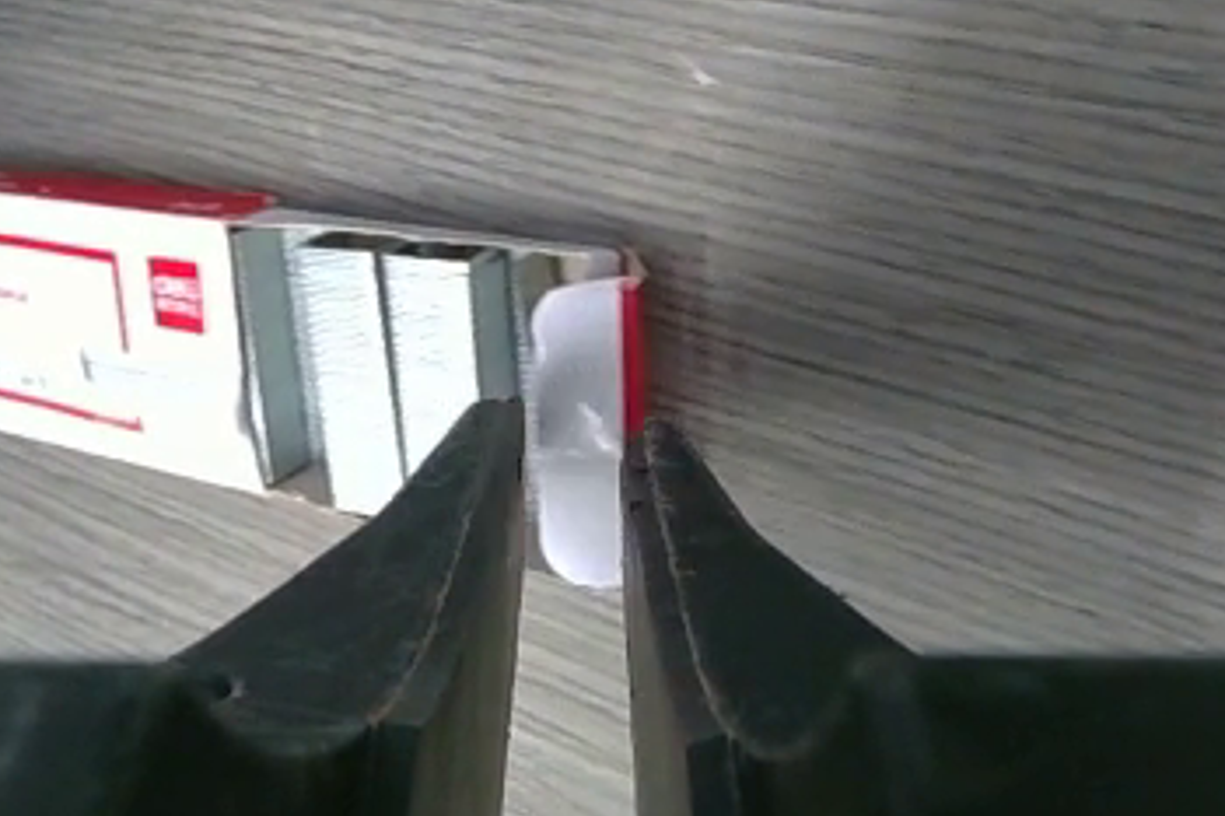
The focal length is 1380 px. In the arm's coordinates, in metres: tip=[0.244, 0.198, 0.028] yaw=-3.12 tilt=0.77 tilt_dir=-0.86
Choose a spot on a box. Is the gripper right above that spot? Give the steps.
Box: pixel (225, 337)
Going straight down, the gripper lands at: (582, 431)
Gap right in the picture: about -0.053 m
Gap up in the picture: about 0.000 m
Picture right, in the arm's axes = (cos(yaw), sin(yaw)) = (cos(-3.12), sin(-3.12)) = (-1.000, -0.022)
Picture up, in the arm's axes = (-sin(yaw), cos(yaw)) = (0.022, -1.000)
Move = gap right * picture right + gap up * picture up = -0.053 * (-1.000, -0.022) + 0.000 * (0.022, -1.000) = (0.053, 0.001) m
Goal = tip + move = (0.244, 0.198) + (0.053, 0.001) = (0.297, 0.199) m
Distance to move = sqrt(0.053^2 + 0.001^2) = 0.053 m
Lined up (within 0.02 m)? 0.053 >= 0.02, so no
